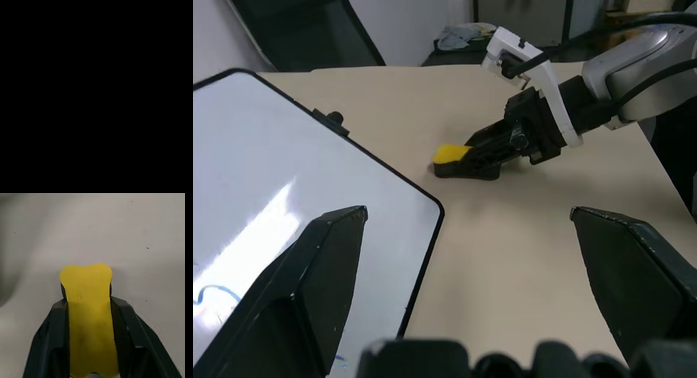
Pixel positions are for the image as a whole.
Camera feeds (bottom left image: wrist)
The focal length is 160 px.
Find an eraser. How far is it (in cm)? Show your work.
Pixel: (87, 278)
Edge pixels: (85, 266), (92, 372)
Apparent size = √((92 - 85)² + (372 - 266)²) = 106 px
Real size ≈ 5.9 cm
Depth = focal length · real size / apparent size = 160 · 5.9 / 106 = 8.9 cm
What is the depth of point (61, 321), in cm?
7.1
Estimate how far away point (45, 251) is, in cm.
11.0
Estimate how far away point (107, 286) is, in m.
0.096
